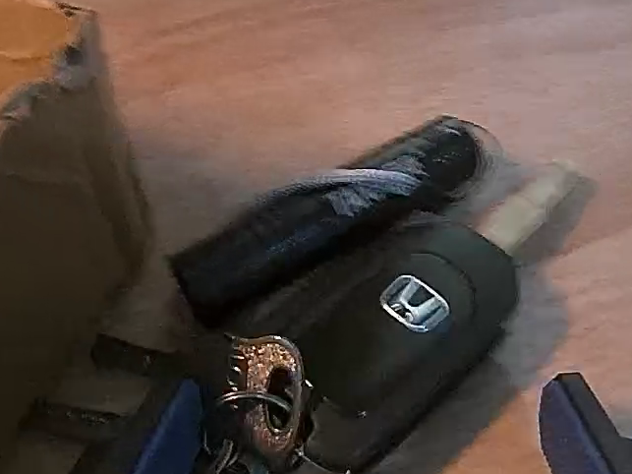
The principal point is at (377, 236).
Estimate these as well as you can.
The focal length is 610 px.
Where in 3D space is the silver emblem, relative to the camera? Use the camera axes x right, y down, z forward and give the answer in cm. (0.9, 2.0, 12.6)
so where's the black cylindrical flashlight relative to the camera? x, y, z please, in cm, axes x right, y down, z forward. (-1.1, -0.1, 14.3)
